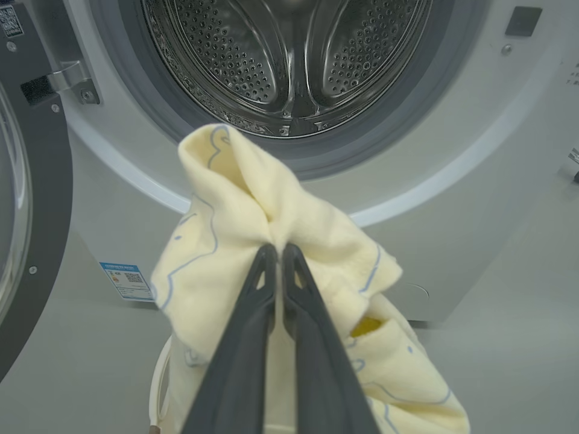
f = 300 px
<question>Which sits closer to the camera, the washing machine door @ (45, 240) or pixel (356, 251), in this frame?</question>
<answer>Pixel (356, 251)</answer>
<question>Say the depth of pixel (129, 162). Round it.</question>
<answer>0.33 m</answer>
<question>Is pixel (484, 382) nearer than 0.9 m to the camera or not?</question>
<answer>Yes</answer>
